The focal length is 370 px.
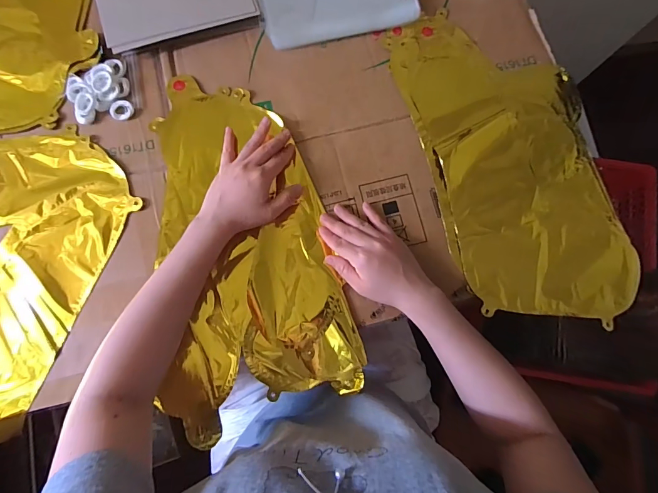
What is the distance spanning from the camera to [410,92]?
1.607 feet

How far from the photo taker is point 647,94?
46.90 inches

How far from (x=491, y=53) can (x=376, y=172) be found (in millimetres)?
237

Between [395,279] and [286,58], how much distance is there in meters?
0.328

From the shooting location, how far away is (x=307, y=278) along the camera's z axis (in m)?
0.443

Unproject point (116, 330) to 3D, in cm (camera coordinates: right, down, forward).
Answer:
(-20.8, 8.2, 36.1)

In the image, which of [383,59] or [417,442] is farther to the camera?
[383,59]

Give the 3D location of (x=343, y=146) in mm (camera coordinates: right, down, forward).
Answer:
(19, -129, 475)

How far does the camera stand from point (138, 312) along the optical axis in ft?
1.204

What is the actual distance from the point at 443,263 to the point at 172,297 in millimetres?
314

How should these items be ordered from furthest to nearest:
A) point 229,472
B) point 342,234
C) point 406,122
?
1. point 406,122
2. point 342,234
3. point 229,472

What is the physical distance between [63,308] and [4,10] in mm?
426

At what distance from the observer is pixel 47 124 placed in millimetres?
463

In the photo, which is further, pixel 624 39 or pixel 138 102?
pixel 624 39

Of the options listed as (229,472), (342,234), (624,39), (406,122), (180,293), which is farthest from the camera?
(624,39)

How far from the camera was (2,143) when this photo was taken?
1.496 ft

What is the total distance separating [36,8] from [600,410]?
4.150 ft

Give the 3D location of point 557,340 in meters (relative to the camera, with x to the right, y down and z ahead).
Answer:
(0.429, 0.176, 0.694)

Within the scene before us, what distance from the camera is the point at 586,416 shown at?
83.8 centimetres

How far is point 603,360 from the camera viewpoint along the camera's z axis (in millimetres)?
779

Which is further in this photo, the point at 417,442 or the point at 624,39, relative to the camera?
the point at 624,39

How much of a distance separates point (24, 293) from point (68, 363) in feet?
0.314

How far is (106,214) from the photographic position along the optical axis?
44.1 centimetres
